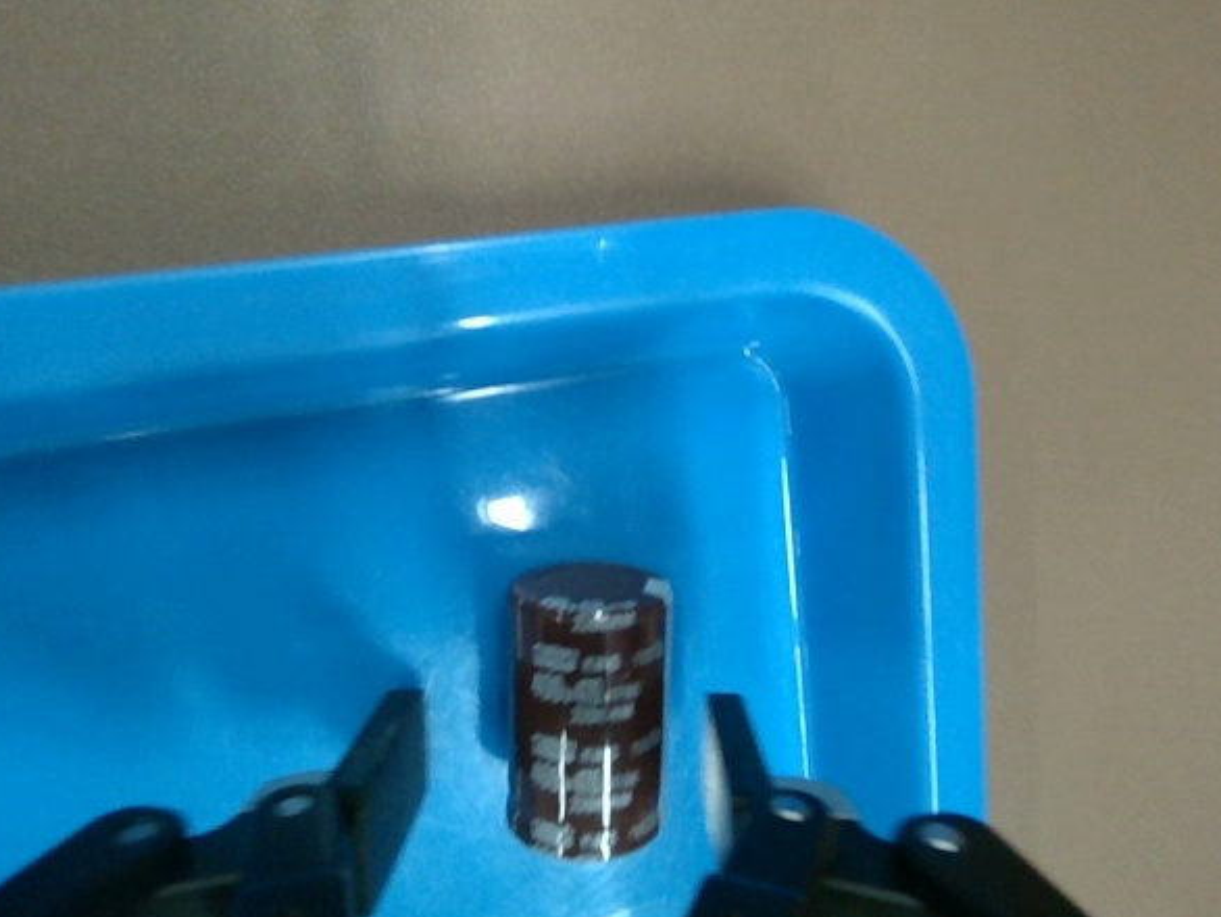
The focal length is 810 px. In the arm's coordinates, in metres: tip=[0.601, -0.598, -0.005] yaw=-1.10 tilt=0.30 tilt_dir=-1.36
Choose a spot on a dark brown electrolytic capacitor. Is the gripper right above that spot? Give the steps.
Dark brown electrolytic capacitor: at (588, 713)
Where the gripper would land: (562, 762)
Gap right in the image: about 0.000 m
Gap up in the image: about 0.022 m
Image right, in the arm's axes = (cos(yaw), sin(yaw)) = (cos(-1.10), sin(-1.10)) = (0.454, -0.891)
Image up, in the arm's axes = (-sin(yaw), cos(yaw)) = (0.891, 0.454)
Move = gap right * image right + gap up * image up = 0.000 * (0.454, -0.891) + 0.022 * (0.891, 0.454) = (0.020, 0.010) m
Goal = tip + move = (0.601, -0.598) + (0.020, 0.010) = (0.621, -0.588) m
Length of the move = sqrt(0.020^2 + 0.010^2) = 0.022 m
Lined up (within 0.02 m)? 0.022 >= 0.02, so no
